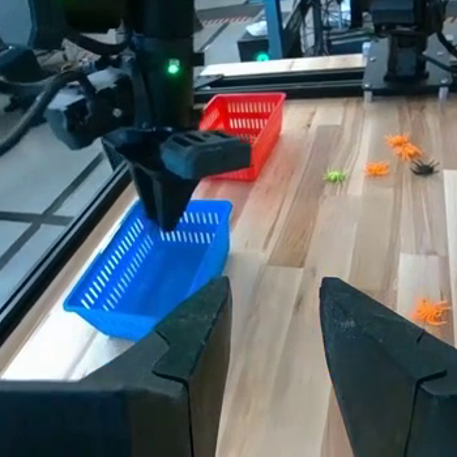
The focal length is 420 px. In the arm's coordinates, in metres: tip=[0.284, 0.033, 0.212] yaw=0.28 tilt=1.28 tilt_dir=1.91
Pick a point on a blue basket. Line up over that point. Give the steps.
Blue basket: at (156, 265)
Going straight down, the gripper lands: below the picture
Offset right in the picture ≈ -0.147 m
Offset up in the picture ≈ 0.264 m
Picture right, in the arm's axes = (cos(yaw), sin(yaw)) = (cos(0.28), sin(0.28)) = (0.961, 0.276)
Picture up, in the arm's axes = (-sin(yaw), cos(yaw)) = (-0.276, 0.961)
Move = offset right × picture right + offset up × picture up = -0.147 × (0.961, 0.276) + 0.264 × (-0.276, 0.961) = (-0.214, 0.213) m
Goal = tip + move = (0.284, 0.033) + (-0.214, 0.213) = (0.070, 0.246) m
Length of the move = √((-0.214)² + 0.213²) = 0.302 m
Already lined up (within 0.02 m)? 0.302 ≥ 0.02, so no
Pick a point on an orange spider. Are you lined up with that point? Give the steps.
Orange spider: at (428, 311)
Going straight down, the gripper lands: below the picture
Offset right in the picture ≈ 0.107 m
Offset up in the picture ≈ 0.166 m
Picture right, in the arm's axes = (cos(yaw), sin(yaw)) = (cos(0.28), sin(0.28)) = (0.961, 0.276)
Picture up, in the arm's axes = (-sin(yaw), cos(yaw)) = (-0.276, 0.961)
Move = offset right × picture right + offset up × picture up = 0.107 × (0.961, 0.276) + 0.166 × (-0.276, 0.961) = (0.057, 0.189) m
Goal = tip + move = (0.284, 0.033) + (0.057, 0.189) = (0.341, 0.222) m
Length of the move = √(0.057² + 0.189²) = 0.197 m
Lined up (within 0.02 m)? 0.197 ≥ 0.02, so no
